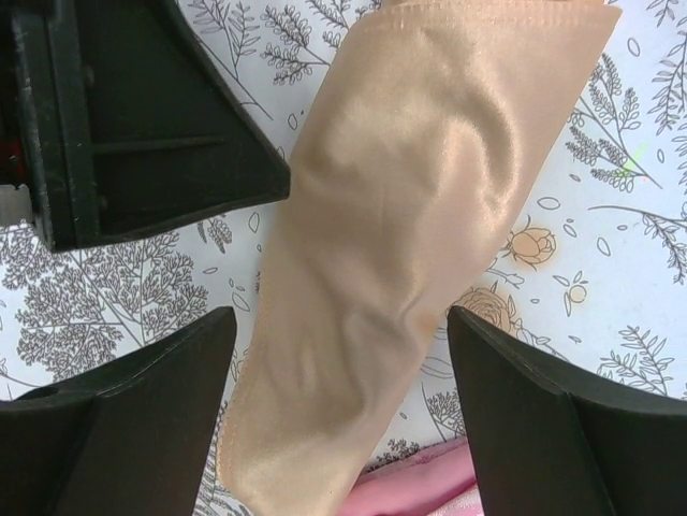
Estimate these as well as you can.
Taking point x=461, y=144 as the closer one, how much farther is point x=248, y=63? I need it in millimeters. approximately 45 millimetres
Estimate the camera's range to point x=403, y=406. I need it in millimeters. approximately 199 millimetres
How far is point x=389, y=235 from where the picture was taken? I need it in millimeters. approximately 155 millimetres
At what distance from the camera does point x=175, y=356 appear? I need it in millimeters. approximately 98 millimetres
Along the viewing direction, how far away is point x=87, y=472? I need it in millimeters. approximately 65 millimetres
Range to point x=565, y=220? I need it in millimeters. approximately 185 millimetres
